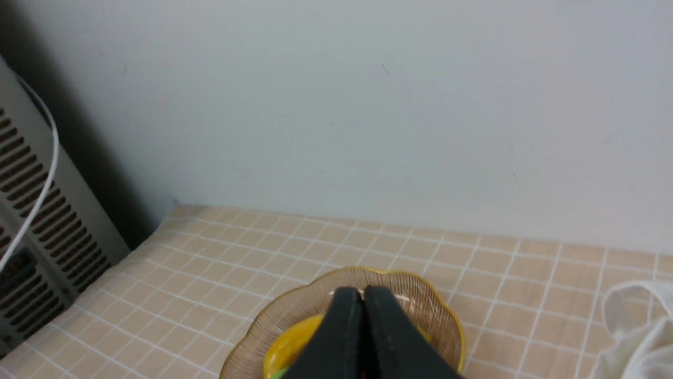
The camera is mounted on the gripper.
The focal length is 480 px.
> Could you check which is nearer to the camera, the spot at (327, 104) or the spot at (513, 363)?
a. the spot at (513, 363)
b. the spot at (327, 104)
a.
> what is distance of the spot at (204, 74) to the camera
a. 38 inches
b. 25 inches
b.
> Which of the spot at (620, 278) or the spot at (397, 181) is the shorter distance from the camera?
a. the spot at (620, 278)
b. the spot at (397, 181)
a.
